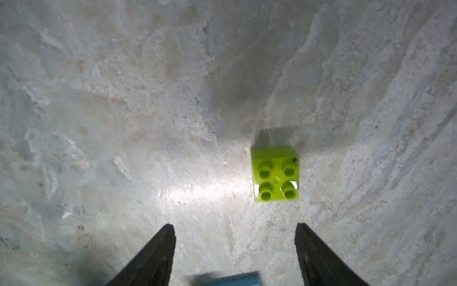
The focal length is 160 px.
<question>How far must you still advance to be level with the square lime brick? Use a full sentence.</question>
<answer>Counting only the direction the gripper points, the square lime brick is ahead of the jaw tips by 1.1 inches.</answer>
<question>Would you say the square lime brick is left or right of the gripper? Use a full sentence.</question>
<answer>With the gripper as reference, the square lime brick sits to the right.</answer>
<question>How much do I need to move up or down, in my own frame, to center the gripper on the square lime brick? Use a full sentence.</question>
<answer>The up/down offset of the square lime brick from the tool axis, in the gripper frame, is 1.1 inches up.</answer>
